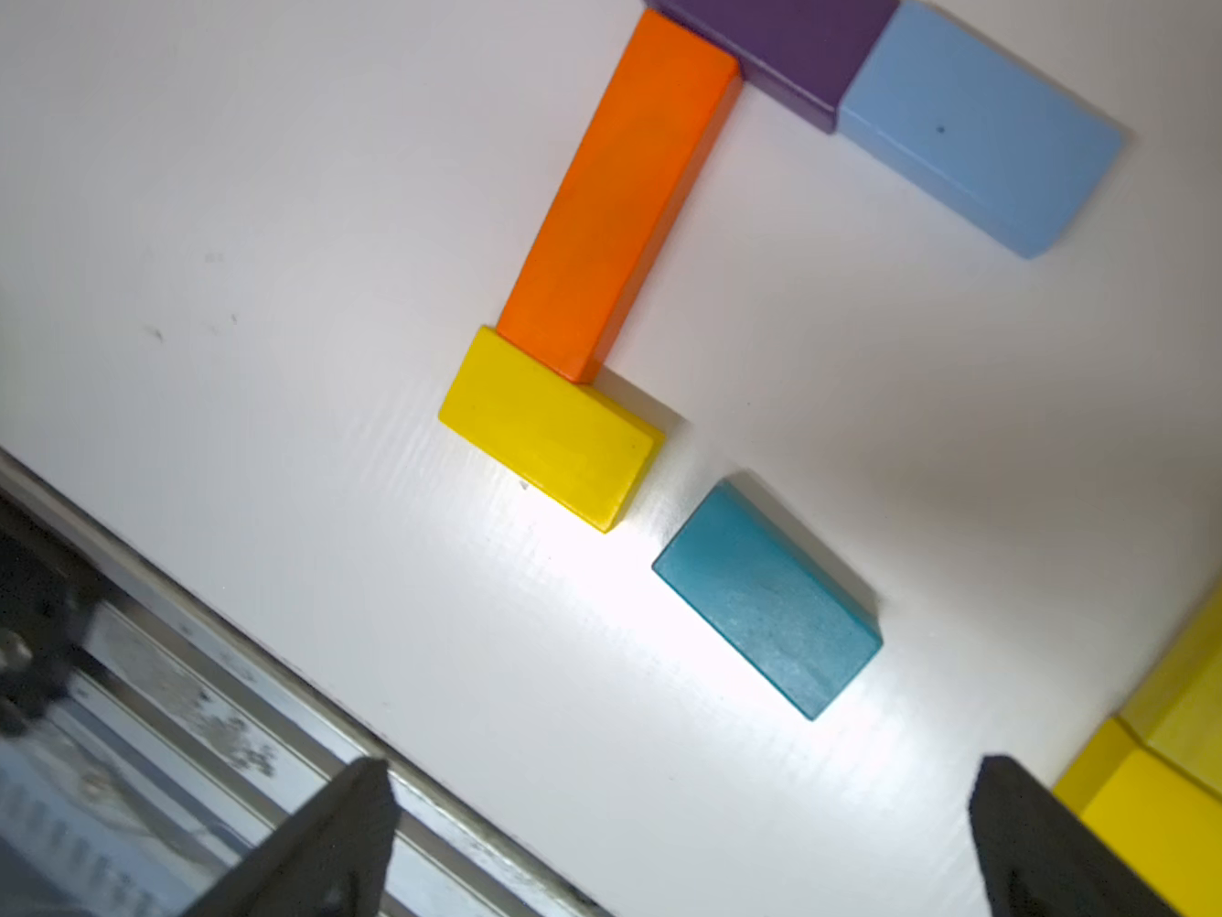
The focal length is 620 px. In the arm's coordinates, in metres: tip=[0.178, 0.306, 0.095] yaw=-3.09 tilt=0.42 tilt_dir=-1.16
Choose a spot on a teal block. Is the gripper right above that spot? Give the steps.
Teal block: at (766, 600)
Spot straight below the gripper: (715, 631)
Error right in the picture: about 0.014 m
Error up in the picture: about 0.009 m
Picture right, in the arm's axes = (cos(yaw), sin(yaw)) = (cos(-3.09), sin(-3.09)) = (-0.999, -0.052)
Picture up, in the arm's axes = (-sin(yaw), cos(yaw)) = (0.052, -0.999)
Move = error right * picture right + error up * picture up = 0.014 * (-0.999, -0.052) + 0.009 * (0.052, -0.999) = (-0.014, -0.010) m
New position = tip + move = (0.178, 0.306) + (-0.014, -0.010) = (0.164, 0.296) m
Length of the move = sqrt((-0.014)^2 + (-0.010)^2) = 0.017 m
Lined up (within 0.02 m)? 0.017 < 0.02, so yes
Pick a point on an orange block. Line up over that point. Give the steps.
Orange block: at (617, 196)
Spot straight below the gripper: (715, 631)
Error right in the picture: about -0.027 m
Error up in the picture: about 0.112 m
Picture right, in the arm's axes = (cos(yaw), sin(yaw)) = (cos(-3.09), sin(-3.09)) = (-0.999, -0.052)
Picture up, in the arm's axes = (-sin(yaw), cos(yaw)) = (0.052, -0.999)
Move = error right * picture right + error up * picture up = -0.027 * (-0.999, -0.052) + 0.112 * (0.052, -0.999) = (0.033, -0.110) m
New position = tip + move = (0.178, 0.306) + (0.033, -0.110) = (0.211, 0.196) m
Length of the move = sqrt(0.033^2 + (-0.110)^2) = 0.115 m
Lined up to begin with (within 0.02 m)? 0.115 >= 0.02, so no
